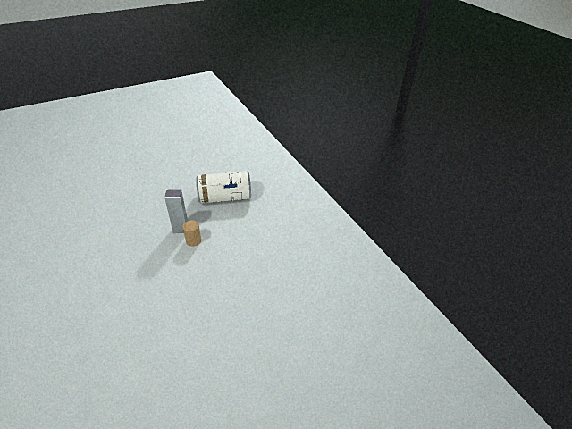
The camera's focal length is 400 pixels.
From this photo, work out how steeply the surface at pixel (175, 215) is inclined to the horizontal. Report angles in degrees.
90
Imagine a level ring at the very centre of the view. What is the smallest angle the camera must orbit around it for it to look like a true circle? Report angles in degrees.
47
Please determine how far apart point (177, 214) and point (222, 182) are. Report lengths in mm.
133
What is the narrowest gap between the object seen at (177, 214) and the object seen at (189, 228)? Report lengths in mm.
12
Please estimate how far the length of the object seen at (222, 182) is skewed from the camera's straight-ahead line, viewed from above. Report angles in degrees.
79
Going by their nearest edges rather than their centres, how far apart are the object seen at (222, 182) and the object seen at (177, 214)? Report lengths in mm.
60
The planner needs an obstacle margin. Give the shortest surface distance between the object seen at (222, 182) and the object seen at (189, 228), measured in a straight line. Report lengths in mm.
85
